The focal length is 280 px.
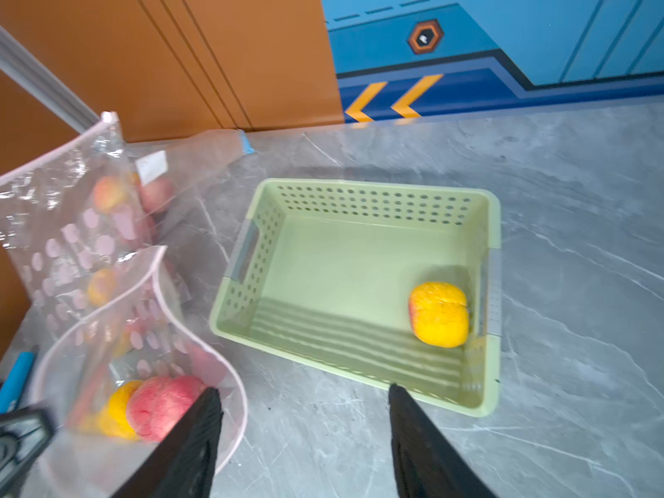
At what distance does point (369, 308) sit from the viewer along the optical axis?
374 millimetres

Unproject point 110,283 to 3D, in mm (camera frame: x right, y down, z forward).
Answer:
(-314, 46, 363)

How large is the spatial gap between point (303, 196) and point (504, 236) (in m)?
0.27

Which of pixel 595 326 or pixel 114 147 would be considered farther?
pixel 114 147

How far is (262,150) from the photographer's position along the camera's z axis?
0.54 m

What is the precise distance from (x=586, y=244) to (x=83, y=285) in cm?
65.5

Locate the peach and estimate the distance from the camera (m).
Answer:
(438, 315), 0.309 m

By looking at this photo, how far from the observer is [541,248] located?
0.37m

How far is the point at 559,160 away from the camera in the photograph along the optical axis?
1.338ft

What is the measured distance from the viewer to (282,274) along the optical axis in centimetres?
41.6

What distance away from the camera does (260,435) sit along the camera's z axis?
34.1cm

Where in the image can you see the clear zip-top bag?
[138, 328]

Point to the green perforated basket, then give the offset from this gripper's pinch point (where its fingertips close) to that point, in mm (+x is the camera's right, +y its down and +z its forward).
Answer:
(490, 225), offset (169, -72, 209)

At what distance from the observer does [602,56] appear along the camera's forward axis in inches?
15.94

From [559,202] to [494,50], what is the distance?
213 millimetres

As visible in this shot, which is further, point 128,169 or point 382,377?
point 128,169

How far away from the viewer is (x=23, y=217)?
0.40 meters

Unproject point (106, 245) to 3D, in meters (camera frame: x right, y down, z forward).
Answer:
(-0.315, -0.005, 0.358)

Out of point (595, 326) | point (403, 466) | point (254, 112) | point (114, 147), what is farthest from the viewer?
point (254, 112)

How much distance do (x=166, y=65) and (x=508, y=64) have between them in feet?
1.84
